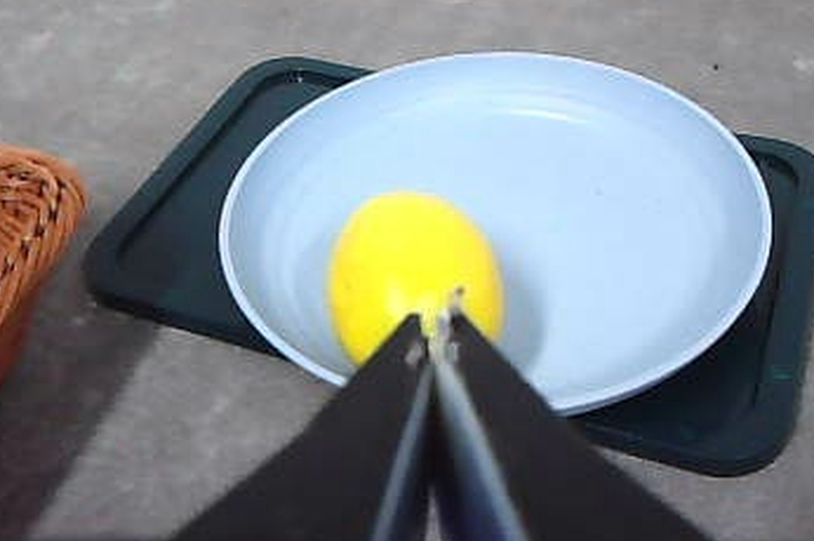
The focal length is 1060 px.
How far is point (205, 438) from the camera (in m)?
0.357
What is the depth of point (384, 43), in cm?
54.2
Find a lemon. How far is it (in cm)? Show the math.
Pixel: (412, 266)
Endpoints: (327, 287), (496, 255)
Span in pixels = √((496 − 327)² + (287 − 255)²) = 172 px
Actual span ≈ 5.5 cm
Distance from the camera = focal length × actual span ÷ span in pixels = 1060 × 5.5 ÷ 172 = 33.9 cm
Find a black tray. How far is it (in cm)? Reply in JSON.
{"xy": [751, 401], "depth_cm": 34.6}
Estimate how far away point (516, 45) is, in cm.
53.1
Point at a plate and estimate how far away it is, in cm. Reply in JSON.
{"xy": [605, 186], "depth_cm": 42.2}
